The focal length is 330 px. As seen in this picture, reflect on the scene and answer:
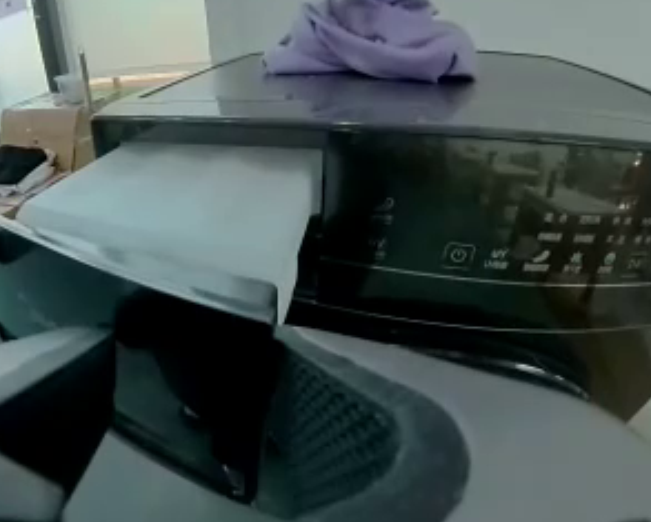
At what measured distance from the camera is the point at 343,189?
0.21 meters

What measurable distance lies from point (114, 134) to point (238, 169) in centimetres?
12.3

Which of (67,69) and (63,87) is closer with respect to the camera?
(63,87)

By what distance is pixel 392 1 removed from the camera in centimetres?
29.9

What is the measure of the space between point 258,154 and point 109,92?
1.22 meters

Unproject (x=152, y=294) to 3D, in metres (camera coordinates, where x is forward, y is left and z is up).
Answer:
(0.089, 0.048, -0.012)

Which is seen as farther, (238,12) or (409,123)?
(238,12)

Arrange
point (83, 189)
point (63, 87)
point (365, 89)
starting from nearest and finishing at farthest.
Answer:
point (83, 189) → point (365, 89) → point (63, 87)

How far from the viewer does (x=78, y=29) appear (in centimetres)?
95.9

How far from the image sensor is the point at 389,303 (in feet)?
0.82

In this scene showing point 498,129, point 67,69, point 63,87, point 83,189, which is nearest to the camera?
point 83,189

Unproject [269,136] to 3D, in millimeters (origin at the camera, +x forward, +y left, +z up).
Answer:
(206, 33, 80)

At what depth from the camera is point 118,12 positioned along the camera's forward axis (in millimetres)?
924

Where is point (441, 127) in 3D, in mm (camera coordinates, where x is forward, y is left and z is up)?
(185, -68, 70)

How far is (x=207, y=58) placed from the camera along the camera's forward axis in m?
1.05

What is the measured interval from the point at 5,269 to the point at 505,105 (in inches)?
12.04

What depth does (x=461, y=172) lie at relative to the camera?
0.19 m

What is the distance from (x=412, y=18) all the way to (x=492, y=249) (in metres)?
0.25

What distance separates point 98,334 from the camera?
0.08 m

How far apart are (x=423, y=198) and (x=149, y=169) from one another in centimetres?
16.0

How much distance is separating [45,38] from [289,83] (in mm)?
1606

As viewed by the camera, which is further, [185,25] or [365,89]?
[185,25]

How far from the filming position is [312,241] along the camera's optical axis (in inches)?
9.20
